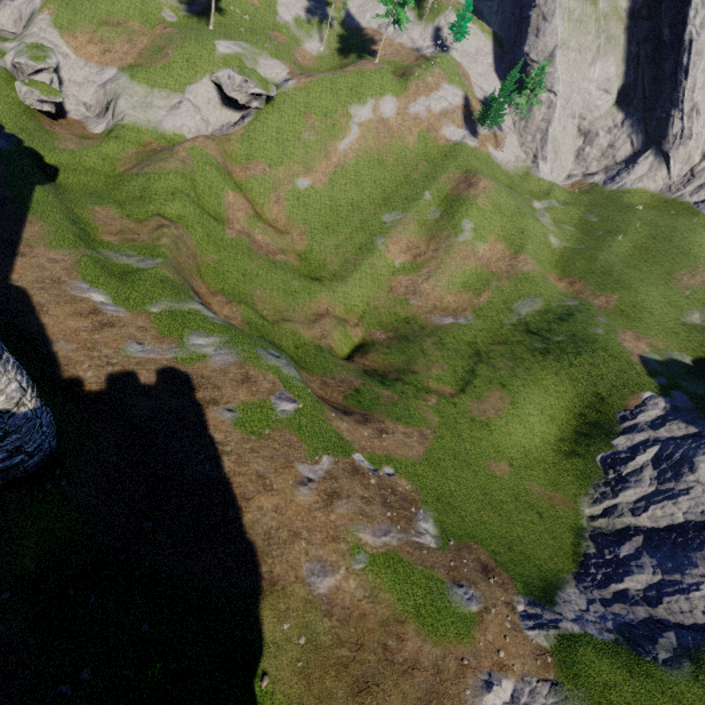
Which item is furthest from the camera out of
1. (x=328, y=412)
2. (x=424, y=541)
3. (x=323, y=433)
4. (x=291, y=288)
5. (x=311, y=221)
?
(x=311, y=221)

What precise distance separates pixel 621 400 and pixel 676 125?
48.4m

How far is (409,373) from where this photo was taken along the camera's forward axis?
37.8 meters

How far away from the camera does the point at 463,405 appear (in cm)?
3546

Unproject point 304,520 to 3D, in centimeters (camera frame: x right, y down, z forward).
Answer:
(-226, 776, 2024)

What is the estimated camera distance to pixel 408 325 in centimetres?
4398

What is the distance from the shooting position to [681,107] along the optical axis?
193 feet

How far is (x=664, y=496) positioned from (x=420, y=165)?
45.6 metres

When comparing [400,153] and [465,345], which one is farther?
[400,153]

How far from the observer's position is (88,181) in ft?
127

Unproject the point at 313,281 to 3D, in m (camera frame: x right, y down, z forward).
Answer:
(-4.07, -7.47, 44.07)

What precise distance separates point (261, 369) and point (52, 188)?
25367 mm

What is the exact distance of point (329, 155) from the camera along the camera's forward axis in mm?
52496

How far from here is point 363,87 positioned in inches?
2181

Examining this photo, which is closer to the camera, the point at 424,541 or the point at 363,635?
the point at 363,635

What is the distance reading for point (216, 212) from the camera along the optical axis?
42.2 m

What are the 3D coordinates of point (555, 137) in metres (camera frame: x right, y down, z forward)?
(30.62, -32.63, 63.65)

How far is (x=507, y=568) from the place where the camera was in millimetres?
24125

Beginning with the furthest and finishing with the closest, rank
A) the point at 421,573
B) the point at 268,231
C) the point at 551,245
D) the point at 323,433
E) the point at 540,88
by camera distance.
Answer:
the point at 540,88 > the point at 551,245 > the point at 268,231 > the point at 323,433 > the point at 421,573

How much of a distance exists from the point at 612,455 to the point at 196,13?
2757 inches

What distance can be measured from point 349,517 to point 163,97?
164 feet

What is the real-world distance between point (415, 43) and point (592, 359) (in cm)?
5586

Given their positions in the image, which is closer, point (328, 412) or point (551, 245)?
point (328, 412)
